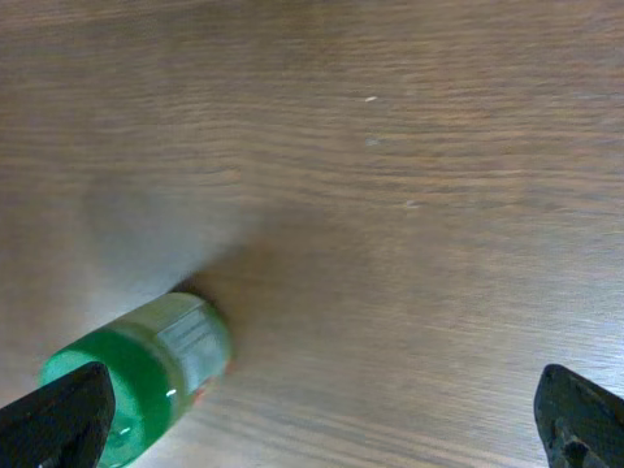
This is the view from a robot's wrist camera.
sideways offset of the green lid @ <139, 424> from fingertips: 8 centimetres left
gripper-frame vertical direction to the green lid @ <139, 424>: down
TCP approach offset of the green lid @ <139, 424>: 7 centimetres
